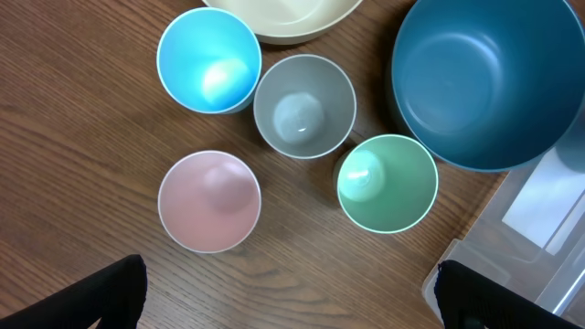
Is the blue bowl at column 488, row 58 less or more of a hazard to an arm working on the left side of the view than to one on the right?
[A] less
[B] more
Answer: A
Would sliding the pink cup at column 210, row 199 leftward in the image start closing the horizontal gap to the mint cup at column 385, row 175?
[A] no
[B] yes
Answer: A
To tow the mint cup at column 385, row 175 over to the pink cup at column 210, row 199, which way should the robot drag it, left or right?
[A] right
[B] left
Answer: B
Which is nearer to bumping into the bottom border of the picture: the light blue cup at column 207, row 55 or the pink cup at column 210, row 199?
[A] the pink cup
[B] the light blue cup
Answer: A
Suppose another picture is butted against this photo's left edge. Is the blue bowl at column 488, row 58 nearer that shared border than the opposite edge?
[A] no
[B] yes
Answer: A
